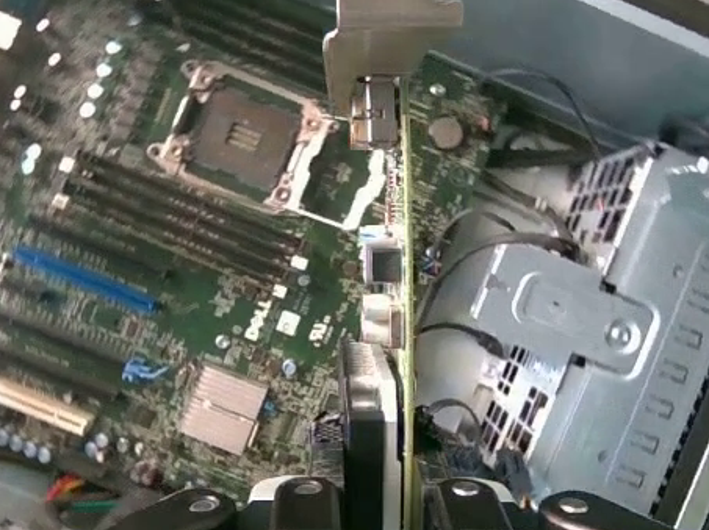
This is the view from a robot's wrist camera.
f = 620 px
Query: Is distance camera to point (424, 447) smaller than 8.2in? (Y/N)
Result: Y
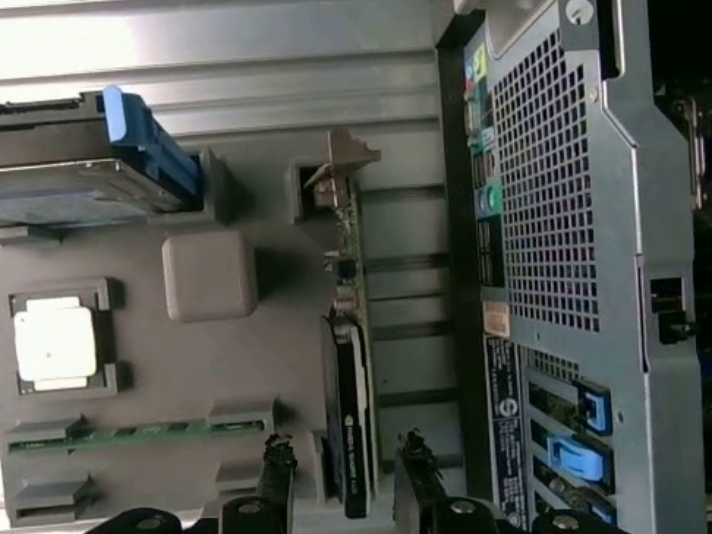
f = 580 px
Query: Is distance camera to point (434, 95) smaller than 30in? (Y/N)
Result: Y
